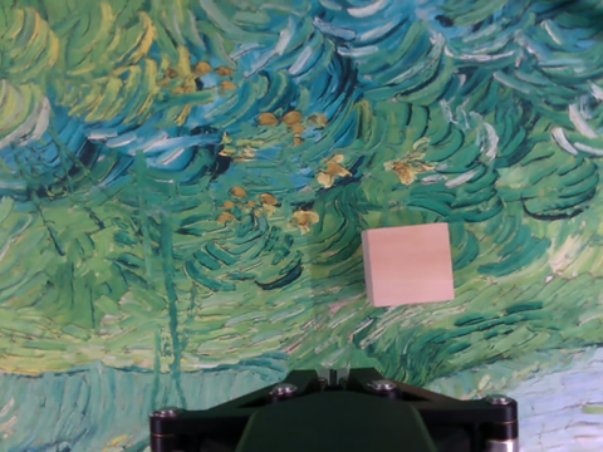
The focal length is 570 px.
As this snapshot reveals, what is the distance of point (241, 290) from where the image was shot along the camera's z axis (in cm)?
47.9

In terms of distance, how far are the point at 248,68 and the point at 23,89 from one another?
0.184m

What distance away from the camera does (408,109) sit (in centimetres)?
48.0

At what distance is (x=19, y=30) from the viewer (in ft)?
1.595

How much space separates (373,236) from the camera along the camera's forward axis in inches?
16.48

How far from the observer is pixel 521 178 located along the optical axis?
0.476 m

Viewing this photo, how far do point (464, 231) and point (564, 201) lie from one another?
0.090m

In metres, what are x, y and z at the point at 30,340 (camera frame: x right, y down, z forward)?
(-0.221, 0.094, 0.481)

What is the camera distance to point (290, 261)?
0.478 meters

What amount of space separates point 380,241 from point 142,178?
0.206 m

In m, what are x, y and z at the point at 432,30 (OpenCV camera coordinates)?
(0.112, -0.166, 0.481)

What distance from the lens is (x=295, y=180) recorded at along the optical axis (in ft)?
1.577

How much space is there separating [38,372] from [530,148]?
0.452 meters

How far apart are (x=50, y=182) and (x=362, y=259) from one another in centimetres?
26.5

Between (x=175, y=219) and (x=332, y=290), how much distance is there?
0.144m

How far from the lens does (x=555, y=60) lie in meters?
0.478

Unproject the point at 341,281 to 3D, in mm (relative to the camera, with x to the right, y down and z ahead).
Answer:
(33, 47, 477)

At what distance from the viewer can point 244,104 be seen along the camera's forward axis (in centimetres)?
48.3
